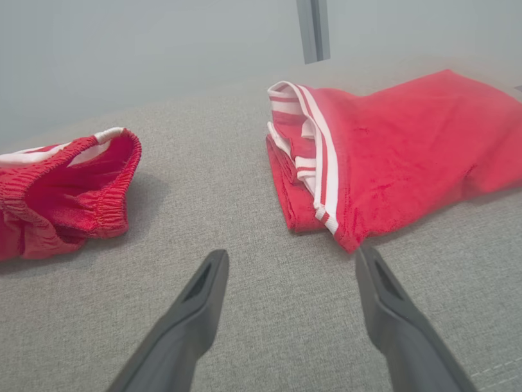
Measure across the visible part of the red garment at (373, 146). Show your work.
Actual size ≈ 20.3 cm
Edges: (274, 180), (514, 99)
Size in the image = √((514 − 274)² + (180 − 99)²) = 253 px
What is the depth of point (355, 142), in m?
0.230
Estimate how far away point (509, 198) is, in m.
0.221
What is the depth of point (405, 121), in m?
0.233
